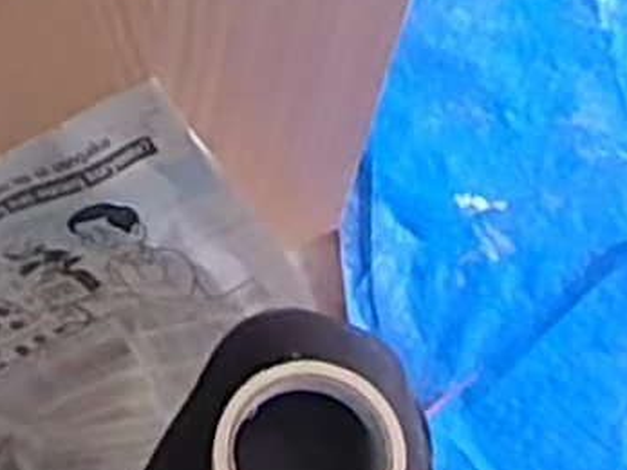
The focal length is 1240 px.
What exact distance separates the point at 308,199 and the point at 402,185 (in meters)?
0.160

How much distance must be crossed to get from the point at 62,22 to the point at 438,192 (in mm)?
559

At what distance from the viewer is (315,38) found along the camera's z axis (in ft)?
2.550

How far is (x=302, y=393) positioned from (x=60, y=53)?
0.233 m

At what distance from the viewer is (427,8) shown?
121.6cm

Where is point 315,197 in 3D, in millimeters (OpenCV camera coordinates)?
(1, -30, 1014)

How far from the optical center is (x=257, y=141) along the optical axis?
88.5 centimetres

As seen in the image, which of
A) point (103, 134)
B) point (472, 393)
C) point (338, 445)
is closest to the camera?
point (338, 445)

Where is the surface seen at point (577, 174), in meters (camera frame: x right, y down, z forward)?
(0.243, -0.056, 1.163)

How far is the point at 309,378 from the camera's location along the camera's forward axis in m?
0.632

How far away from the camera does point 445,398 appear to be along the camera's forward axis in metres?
1.075

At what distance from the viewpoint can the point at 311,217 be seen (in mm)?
1039

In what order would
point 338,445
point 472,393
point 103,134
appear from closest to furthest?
point 338,445
point 103,134
point 472,393

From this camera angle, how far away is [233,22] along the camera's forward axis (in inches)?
28.29

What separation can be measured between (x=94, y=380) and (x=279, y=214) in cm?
20.0

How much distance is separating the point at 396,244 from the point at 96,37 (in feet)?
1.624

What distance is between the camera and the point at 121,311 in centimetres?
90.4

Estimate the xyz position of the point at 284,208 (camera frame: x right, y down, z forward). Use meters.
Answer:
(-0.024, -0.021, 1.005)

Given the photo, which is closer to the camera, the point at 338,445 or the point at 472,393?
the point at 338,445

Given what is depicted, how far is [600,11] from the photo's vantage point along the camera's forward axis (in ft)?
4.054

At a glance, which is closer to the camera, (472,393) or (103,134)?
(103,134)

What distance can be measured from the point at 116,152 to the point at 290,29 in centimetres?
13.4
